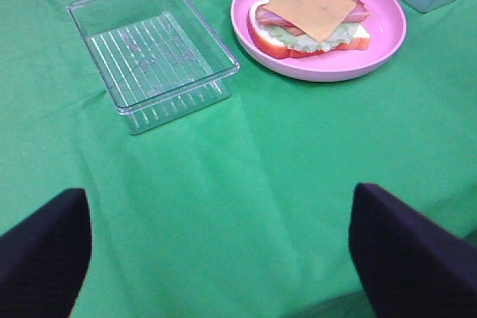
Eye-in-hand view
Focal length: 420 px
Question: Determine how far the end effector tips are from the sandwich at 309,20. In inches, please. A rough figure will do. Reply in plain English.
Answer: Measured at the fingertips, my distance to the sandwich at 309,20 is 16 inches.

